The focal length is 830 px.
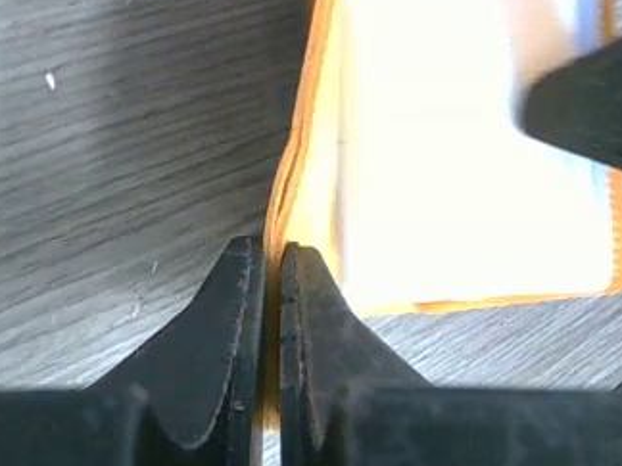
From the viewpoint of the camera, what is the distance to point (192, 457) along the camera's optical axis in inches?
2.37

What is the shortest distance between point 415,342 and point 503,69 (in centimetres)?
9.8

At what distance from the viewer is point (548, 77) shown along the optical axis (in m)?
0.19

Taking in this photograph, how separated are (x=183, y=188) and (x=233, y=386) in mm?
111

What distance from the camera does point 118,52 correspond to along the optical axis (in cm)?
17.9

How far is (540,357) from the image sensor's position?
0.30 m

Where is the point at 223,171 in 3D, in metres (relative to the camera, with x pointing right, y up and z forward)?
(-0.022, 0.015, 0.202)

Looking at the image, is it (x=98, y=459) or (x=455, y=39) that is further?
(x=455, y=39)

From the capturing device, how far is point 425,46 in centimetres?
19.3

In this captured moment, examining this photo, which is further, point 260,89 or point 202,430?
point 260,89

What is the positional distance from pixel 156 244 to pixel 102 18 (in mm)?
54

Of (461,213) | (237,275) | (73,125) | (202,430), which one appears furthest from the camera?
(461,213)

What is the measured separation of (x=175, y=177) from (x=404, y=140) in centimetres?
5.4

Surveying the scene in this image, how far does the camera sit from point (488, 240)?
0.649ft

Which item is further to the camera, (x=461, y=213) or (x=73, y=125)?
(x=461, y=213)

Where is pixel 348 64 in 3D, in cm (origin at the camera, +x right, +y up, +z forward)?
(0.9, 4.0, 19.1)

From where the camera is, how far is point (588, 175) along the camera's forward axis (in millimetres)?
195

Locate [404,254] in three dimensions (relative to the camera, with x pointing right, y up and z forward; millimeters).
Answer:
(22, -5, 200)

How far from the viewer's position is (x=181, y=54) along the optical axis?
18.8 cm

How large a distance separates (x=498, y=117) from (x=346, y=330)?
107mm

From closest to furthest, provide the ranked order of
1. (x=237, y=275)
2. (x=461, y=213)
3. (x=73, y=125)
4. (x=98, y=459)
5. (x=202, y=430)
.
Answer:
1. (x=98, y=459)
2. (x=202, y=430)
3. (x=237, y=275)
4. (x=73, y=125)
5. (x=461, y=213)

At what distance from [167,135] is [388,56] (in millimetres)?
55

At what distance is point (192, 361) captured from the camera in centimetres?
9.2
